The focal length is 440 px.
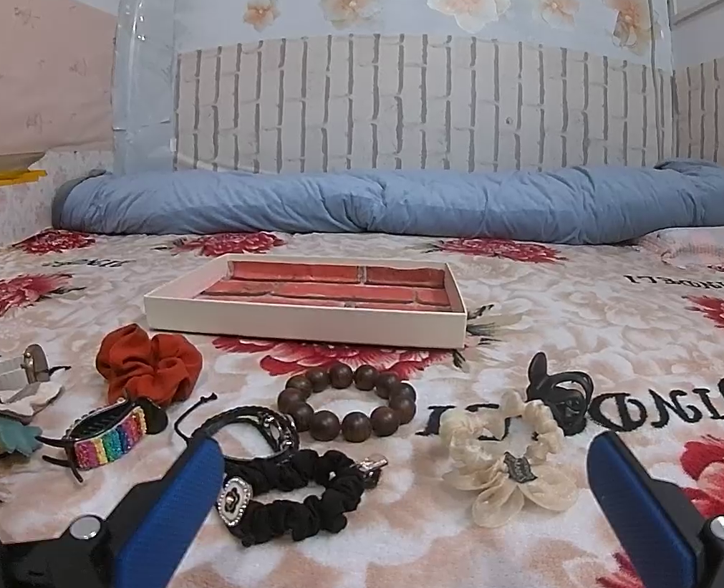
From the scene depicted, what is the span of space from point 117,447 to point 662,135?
1755 millimetres

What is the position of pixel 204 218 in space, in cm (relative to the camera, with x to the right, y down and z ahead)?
(-40.2, -19.0, 106.1)

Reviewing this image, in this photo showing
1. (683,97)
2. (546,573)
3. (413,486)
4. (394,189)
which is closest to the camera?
(546,573)

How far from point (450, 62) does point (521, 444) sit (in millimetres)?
1376

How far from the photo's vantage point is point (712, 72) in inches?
37.53

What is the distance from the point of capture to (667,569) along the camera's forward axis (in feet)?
0.183

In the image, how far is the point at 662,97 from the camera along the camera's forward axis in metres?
1.227

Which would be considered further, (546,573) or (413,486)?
(413,486)

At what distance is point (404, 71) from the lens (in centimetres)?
133.1

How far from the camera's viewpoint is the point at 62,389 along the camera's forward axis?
0.987 feet

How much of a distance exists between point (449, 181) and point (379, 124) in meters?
0.446

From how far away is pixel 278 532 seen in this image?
162 millimetres

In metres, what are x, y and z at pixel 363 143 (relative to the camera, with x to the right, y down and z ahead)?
(-0.001, -0.500, 1.413)

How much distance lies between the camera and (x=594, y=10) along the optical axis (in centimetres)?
117.7

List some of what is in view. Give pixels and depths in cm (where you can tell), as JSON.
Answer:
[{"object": "black cord bracelet", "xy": [252, 427]}, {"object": "small black clip", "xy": [560, 391], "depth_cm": 26.4}, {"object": "brown bead bracelet", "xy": [349, 402]}, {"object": "cream scrunchie", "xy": [506, 459], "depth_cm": 20.2}, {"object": "black scrunchie", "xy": [302, 498]}]

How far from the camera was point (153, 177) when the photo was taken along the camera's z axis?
116.0 cm

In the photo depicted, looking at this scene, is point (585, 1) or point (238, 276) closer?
point (238, 276)

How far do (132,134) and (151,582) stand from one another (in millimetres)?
1741
